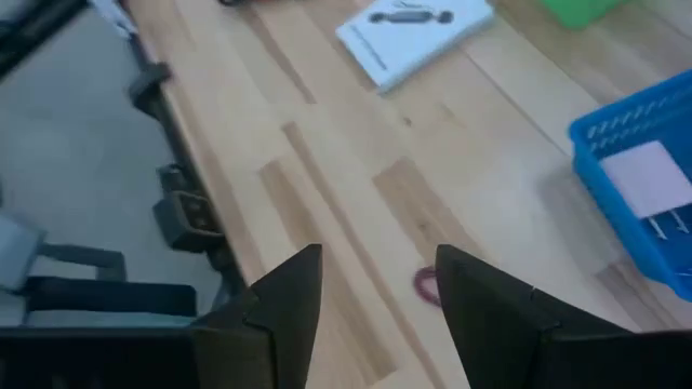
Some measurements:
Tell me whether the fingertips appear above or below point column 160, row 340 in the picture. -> Above
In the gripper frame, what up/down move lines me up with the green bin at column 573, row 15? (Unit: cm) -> 9 cm up
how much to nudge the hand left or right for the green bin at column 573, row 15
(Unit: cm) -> 17 cm right
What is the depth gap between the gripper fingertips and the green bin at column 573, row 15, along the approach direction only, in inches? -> Approximately 9 in
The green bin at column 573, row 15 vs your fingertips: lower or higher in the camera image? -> Higher
